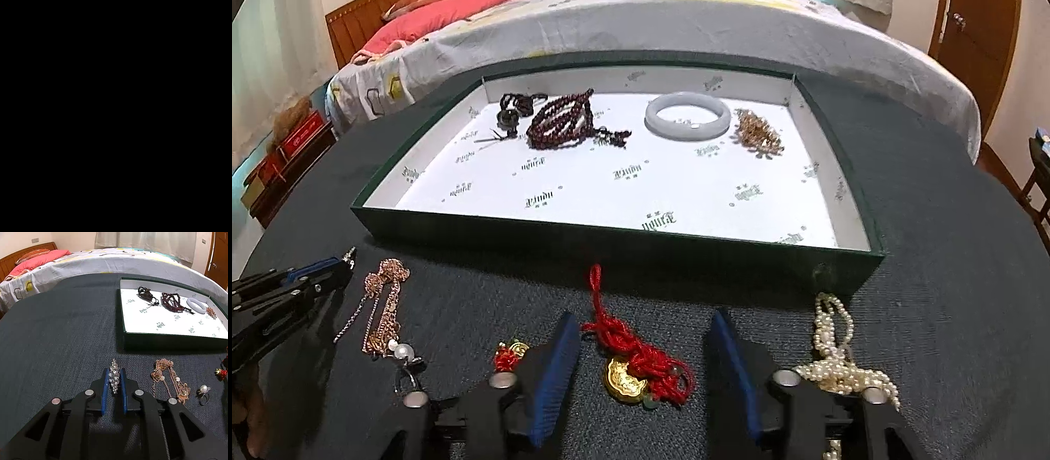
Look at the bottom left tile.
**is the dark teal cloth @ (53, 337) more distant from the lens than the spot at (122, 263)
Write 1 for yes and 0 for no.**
0

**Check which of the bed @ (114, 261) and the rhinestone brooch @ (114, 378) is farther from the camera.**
bed

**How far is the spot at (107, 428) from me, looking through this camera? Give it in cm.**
8.9

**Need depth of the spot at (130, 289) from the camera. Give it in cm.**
26.3

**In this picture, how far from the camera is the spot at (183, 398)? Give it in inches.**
4.0

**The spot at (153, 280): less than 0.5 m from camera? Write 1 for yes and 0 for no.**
1

